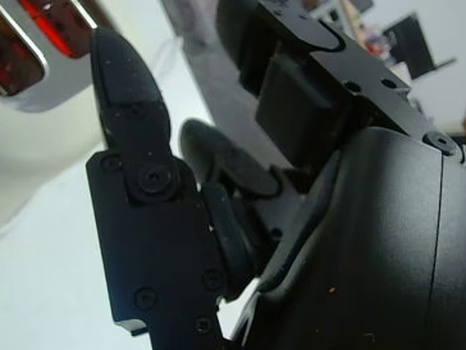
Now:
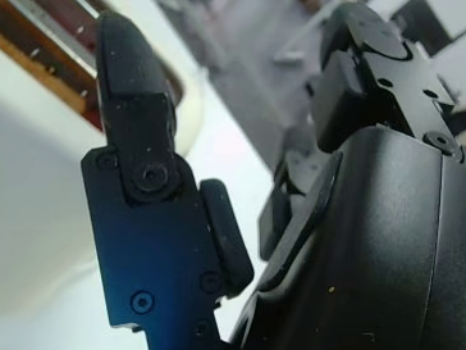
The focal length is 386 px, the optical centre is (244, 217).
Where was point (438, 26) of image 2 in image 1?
[425, 51]
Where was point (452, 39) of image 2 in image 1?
[435, 66]
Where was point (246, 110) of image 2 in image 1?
[225, 93]
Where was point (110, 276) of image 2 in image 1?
on the gripper
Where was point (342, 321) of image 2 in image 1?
on the gripper
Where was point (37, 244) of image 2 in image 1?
out of view
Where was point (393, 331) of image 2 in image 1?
on the gripper
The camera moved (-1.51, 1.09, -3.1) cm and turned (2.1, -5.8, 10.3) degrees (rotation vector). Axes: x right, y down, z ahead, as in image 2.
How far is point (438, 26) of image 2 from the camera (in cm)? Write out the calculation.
Match in image 1: (425, 51)
Lens distortion: small
Without the rotation = (425, 51) rotated by (-2.1, 5.8, -10.3) degrees = (438, 26)
Shift in x = 438 - 438 = 0 px, too small to triangulate
Estimated depth ≈ 295.4 cm
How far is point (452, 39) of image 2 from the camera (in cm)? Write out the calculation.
Match in image 1: (435, 66)
Lens distortion: small
Without the rotation = (435, 66) rotated by (-2.1, 5.8, -10.3) degrees = (452, 38)
Shift in y = 38 - 39 = -1 px, too small to triangulate
Estimated depth ≈ 295.3 cm
